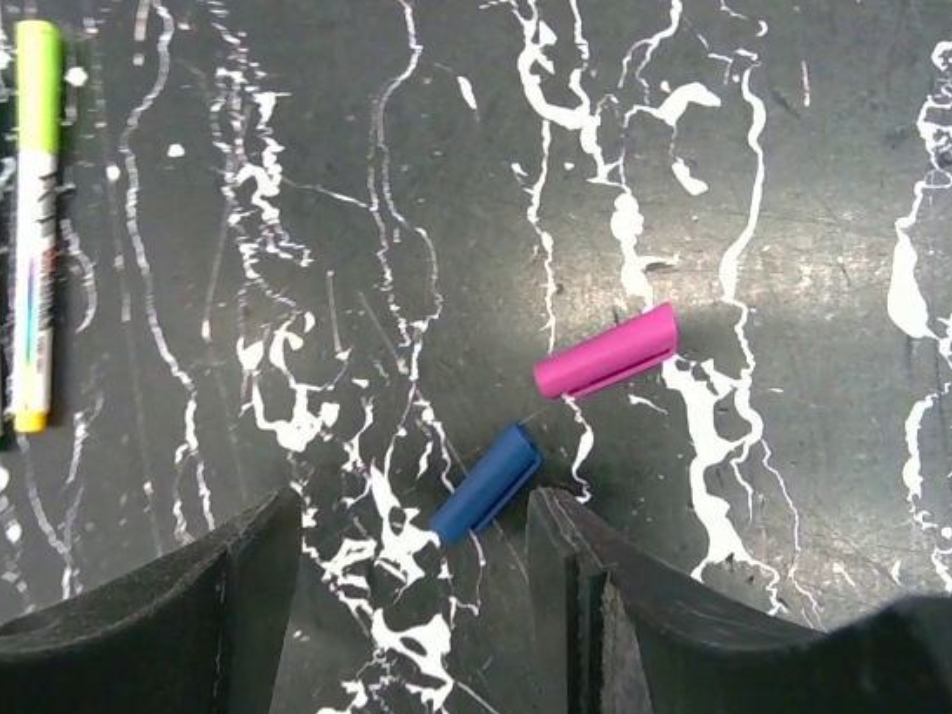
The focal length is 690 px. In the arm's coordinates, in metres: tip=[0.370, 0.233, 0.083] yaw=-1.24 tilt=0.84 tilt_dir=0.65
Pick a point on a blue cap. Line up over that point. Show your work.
Blue cap: at (484, 484)
Spot straight below the gripper: (481, 462)
Offset right in the picture ≈ 0.002 m
Offset up in the picture ≈ -0.007 m
Picture right, in the arm's axes = (cos(yaw), sin(yaw)) = (cos(-1.24), sin(-1.24)) = (0.325, -0.946)
Picture up, in the arm's axes = (-sin(yaw), cos(yaw)) = (0.946, 0.325)
Move = offset right × picture right + offset up × picture up = 0.002 × (0.325, -0.946) + (-0.007) × (0.946, 0.325) = (-0.006, -0.004) m
Target = tip + move = (0.370, 0.233) + (-0.006, -0.004) = (0.364, 0.229) m
Length of the move = √((-0.006)² + (-0.004)²) = 0.007 m
Lined up already (within 0.02 m)? 0.007 < 0.02, so yes
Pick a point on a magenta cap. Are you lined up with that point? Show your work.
Magenta cap: at (606, 350)
Spot straight below the gripper: (481, 462)
Offset right in the picture ≈ 0.036 m
Offset up in the picture ≈ 0.033 m
Picture right, in the arm's axes = (cos(yaw), sin(yaw)) = (cos(-1.24), sin(-1.24)) = (0.325, -0.946)
Picture up, in the arm's axes = (-sin(yaw), cos(yaw)) = (0.946, 0.325)
Move = offset right × picture right + offset up × picture up = 0.036 × (0.325, -0.946) + 0.033 × (0.946, 0.325) = (0.043, -0.023) m
Target = tip + move = (0.370, 0.233) + (0.043, -0.023) = (0.413, 0.210) m
Length of the move = √(0.043² + (-0.023)²) = 0.049 m
Lined up (within 0.02 m)? 0.049 ≥ 0.02, so no
